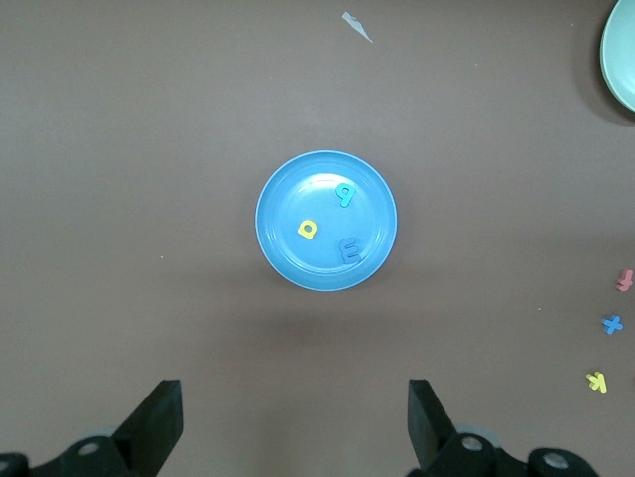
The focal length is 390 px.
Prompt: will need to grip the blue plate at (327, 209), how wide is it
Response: approximately 199 mm

